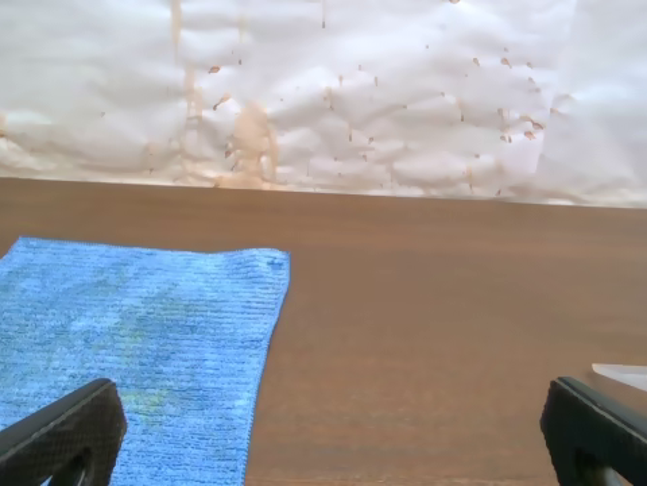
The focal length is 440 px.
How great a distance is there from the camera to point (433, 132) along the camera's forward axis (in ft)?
1.939

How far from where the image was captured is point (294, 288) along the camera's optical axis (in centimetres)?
42.5

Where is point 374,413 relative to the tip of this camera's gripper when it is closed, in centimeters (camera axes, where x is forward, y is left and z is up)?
(20.5, -3.5, -8.2)

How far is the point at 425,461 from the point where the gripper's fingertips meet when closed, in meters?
0.212

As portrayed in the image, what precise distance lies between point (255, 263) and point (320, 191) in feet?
0.723

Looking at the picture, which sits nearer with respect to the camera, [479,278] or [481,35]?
[479,278]

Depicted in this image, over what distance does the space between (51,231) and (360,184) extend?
395 millimetres

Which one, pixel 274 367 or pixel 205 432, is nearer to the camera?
pixel 205 432

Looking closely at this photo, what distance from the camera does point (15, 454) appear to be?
2.74 inches

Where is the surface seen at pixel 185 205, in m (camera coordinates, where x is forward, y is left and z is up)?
(0.574, 0.181, 0.049)

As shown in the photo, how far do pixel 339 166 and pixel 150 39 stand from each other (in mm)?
291

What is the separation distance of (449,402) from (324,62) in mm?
432

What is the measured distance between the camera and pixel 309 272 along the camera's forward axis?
453 millimetres

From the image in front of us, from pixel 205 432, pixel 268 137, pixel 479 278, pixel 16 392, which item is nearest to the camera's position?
pixel 205 432

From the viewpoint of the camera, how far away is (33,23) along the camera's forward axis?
54.9cm

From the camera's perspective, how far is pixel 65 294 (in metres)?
0.398

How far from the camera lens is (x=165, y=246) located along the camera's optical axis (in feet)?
1.591

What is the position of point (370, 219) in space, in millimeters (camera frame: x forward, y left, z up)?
(563, -60, 30)

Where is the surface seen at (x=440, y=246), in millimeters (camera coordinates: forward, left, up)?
(510, -136, -4)

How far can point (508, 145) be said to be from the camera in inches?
23.36

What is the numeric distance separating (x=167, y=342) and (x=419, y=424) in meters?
0.203

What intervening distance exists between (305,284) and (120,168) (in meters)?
0.371

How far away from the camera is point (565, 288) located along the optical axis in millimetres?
443

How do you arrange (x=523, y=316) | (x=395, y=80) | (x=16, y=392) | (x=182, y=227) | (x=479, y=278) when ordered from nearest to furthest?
(x=16, y=392) < (x=523, y=316) < (x=479, y=278) < (x=182, y=227) < (x=395, y=80)

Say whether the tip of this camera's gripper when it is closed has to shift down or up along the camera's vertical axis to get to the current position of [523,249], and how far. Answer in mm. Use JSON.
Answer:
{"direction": "up", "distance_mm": 29}

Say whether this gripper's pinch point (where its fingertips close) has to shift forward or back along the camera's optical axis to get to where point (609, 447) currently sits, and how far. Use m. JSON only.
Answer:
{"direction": "back", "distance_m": 0.027}

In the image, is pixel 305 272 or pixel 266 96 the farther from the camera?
pixel 266 96
